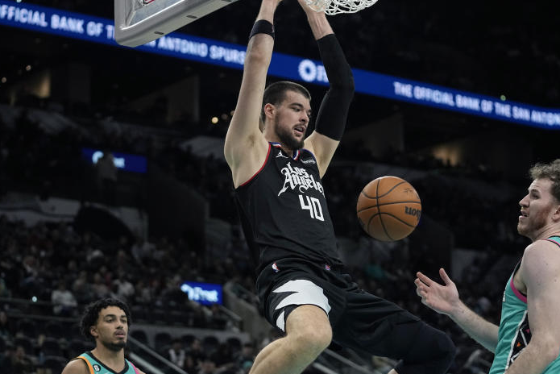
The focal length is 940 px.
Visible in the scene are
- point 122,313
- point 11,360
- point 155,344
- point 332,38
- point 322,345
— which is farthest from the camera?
point 155,344

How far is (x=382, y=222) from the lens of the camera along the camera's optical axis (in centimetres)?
604

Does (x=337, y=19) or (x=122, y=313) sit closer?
(x=122, y=313)

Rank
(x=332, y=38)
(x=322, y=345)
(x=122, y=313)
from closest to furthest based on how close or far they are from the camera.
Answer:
(x=322, y=345) → (x=332, y=38) → (x=122, y=313)

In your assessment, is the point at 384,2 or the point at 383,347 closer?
the point at 383,347

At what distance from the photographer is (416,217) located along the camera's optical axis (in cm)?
608

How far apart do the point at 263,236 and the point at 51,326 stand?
476 inches

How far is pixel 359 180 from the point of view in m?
31.7

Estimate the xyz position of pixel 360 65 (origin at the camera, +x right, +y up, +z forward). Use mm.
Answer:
(2849, 4284, 33173)

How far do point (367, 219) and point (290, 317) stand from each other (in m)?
1.29

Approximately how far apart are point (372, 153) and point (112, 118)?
39.5 ft

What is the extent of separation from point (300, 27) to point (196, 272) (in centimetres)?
1234

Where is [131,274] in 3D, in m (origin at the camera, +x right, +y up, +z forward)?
(-3.30, -1.95, 20.88)

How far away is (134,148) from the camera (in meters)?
27.6

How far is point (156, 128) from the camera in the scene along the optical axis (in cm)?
2975

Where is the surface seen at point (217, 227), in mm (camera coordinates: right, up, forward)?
(-1815, -1191, 27407)

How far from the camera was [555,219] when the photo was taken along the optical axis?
14.9ft

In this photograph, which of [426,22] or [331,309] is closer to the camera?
[331,309]

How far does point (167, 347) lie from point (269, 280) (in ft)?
40.7

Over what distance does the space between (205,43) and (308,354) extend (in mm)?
24699

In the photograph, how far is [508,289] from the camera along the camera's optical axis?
460 centimetres

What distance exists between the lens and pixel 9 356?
14.7 m

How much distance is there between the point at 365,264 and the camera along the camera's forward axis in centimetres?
2935
